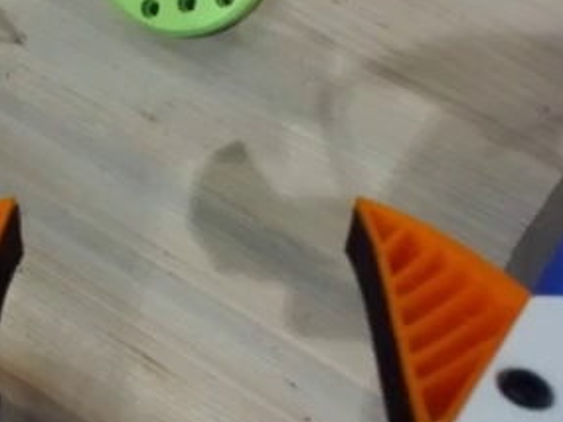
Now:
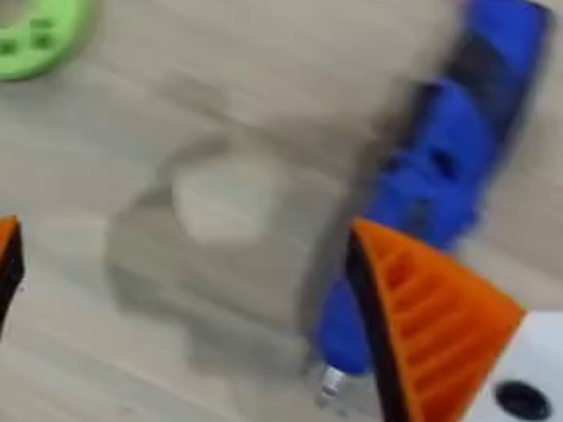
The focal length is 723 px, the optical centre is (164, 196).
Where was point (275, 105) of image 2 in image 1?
[481, 76]
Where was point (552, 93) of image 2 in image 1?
out of view
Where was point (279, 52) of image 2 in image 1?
[493, 15]
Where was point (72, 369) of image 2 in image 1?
[230, 336]
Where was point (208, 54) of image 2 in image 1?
[408, 15]
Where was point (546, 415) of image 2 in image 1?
on the gripper
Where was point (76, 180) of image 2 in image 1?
[249, 144]
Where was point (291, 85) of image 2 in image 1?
[503, 55]
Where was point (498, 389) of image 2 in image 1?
on the gripper
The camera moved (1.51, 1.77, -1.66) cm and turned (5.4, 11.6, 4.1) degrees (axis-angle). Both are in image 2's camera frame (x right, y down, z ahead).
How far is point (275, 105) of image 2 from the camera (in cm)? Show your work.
In image 1: (481, 76)
Lens distortion: small
With the camera's turn undone = (481, 76) rotated by (-5.4, -11.6, -4.1) degrees = (310, 135)
Disparity in x = 310 - 275 = 35 px
Pixels from centre = 310 - 164 = 146 px
Depth = (focal length × move right - pixels from centre × move ahead) / disparity = (723 × 1.51 - 146 × (-1.66)) / 35 = (1091.73 - (-242.36)) / 35 = 1334.09 / 35 = 38.1 cm
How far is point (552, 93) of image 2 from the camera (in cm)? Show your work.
In image 1: out of view, so can't triangulate
Depth ≈ 37.7 cm
